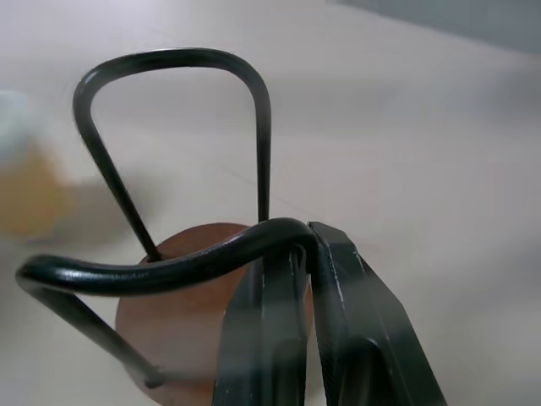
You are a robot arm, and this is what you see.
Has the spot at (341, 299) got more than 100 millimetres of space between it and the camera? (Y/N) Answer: N
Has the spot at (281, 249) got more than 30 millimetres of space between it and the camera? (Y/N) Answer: Y
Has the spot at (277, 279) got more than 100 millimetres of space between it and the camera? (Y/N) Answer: N
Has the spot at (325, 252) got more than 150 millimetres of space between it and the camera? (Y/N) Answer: N
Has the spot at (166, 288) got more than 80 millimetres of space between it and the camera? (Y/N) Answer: N
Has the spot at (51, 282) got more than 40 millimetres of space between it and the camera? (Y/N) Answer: Y
